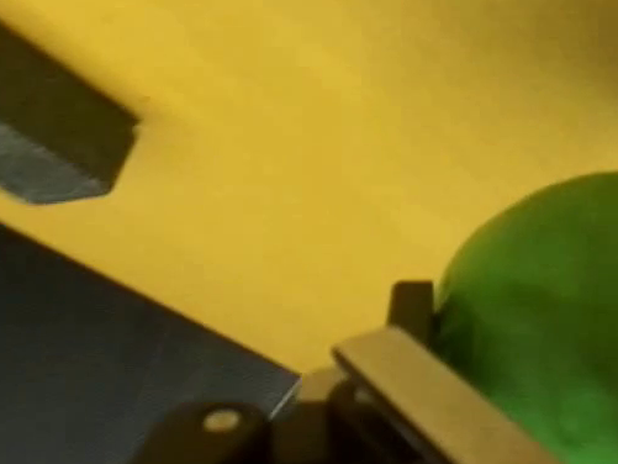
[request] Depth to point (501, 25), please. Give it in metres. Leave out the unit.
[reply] 0.212
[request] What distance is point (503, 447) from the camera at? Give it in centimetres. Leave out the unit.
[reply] 9.6
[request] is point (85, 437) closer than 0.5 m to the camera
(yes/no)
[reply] no
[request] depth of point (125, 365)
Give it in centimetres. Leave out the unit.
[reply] 81.9
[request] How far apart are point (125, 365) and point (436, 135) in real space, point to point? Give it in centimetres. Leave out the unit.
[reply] 59.8
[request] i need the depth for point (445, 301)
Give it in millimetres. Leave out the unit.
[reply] 152
